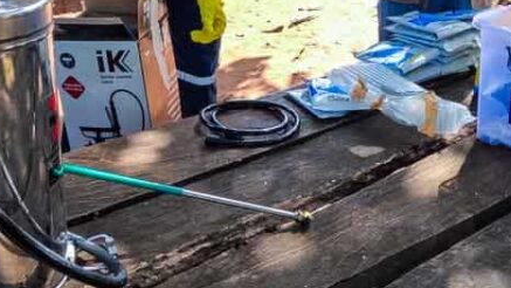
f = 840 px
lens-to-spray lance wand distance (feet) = 4.7
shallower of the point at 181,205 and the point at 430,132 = point at 181,205
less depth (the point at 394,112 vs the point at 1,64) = point at 1,64
